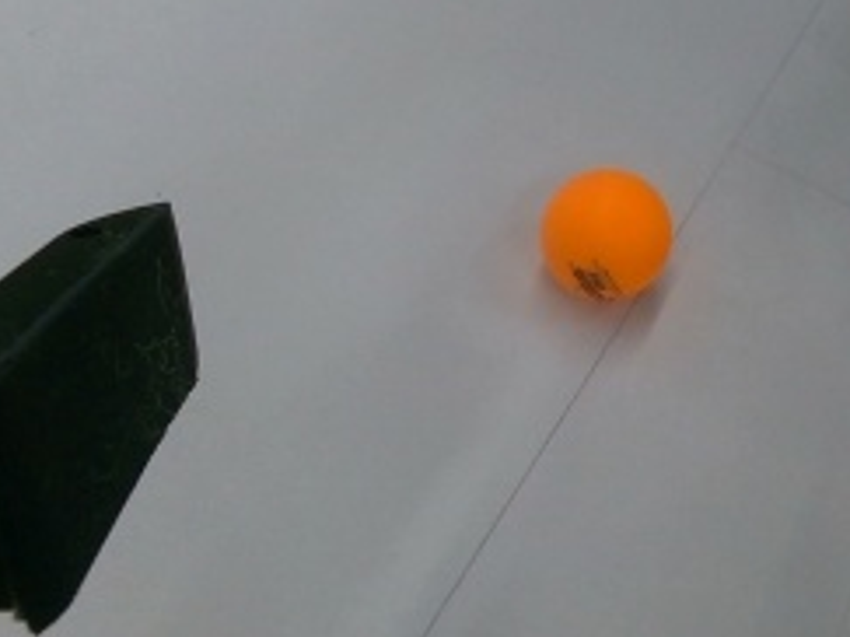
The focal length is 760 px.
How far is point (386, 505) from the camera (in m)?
0.210
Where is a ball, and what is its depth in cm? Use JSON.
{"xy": [606, 229], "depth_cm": 21.7}
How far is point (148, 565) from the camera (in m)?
0.199
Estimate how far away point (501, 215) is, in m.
0.262
